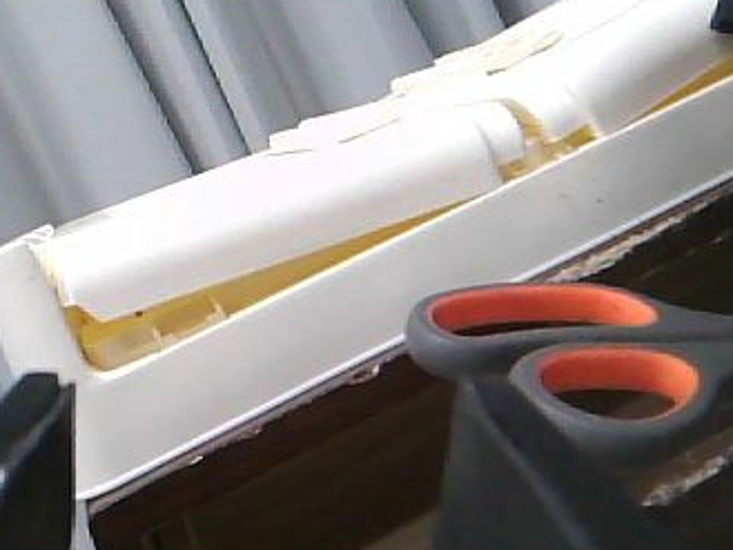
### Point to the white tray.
(437,250)

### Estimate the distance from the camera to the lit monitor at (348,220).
I can't tell, because I don't see any lit monitor.

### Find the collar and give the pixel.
I can't find the collar in this picture.

